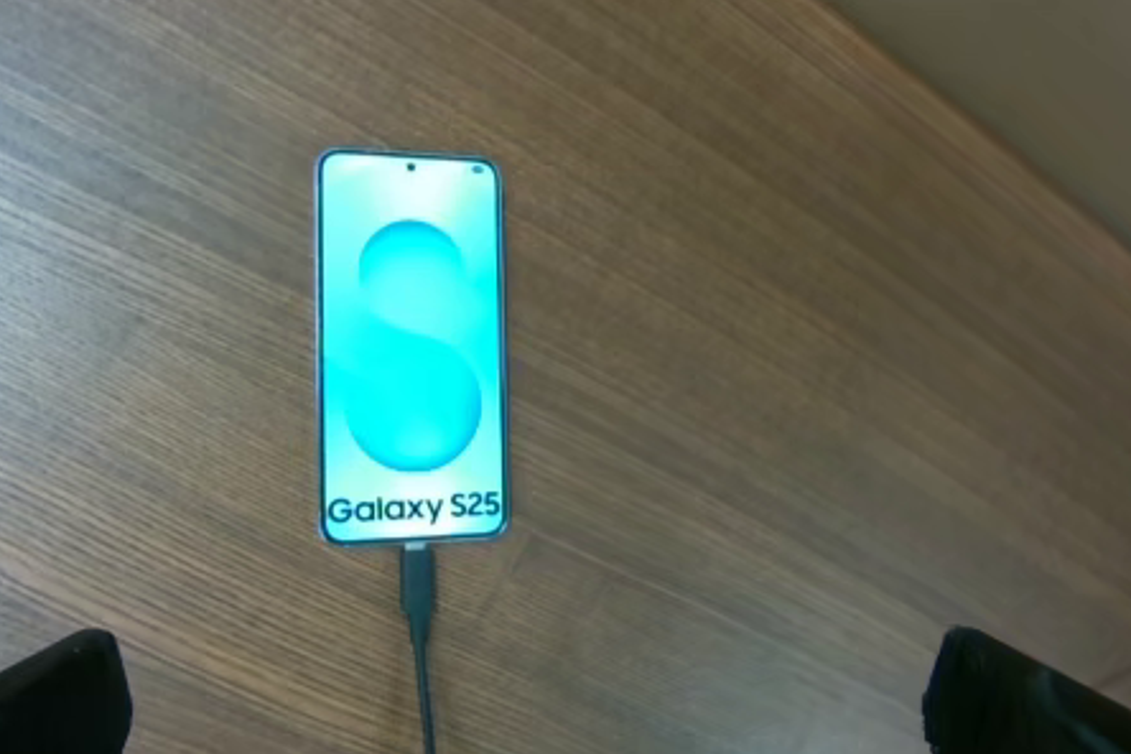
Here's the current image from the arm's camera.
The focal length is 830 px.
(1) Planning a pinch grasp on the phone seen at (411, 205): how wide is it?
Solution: 7.0 cm
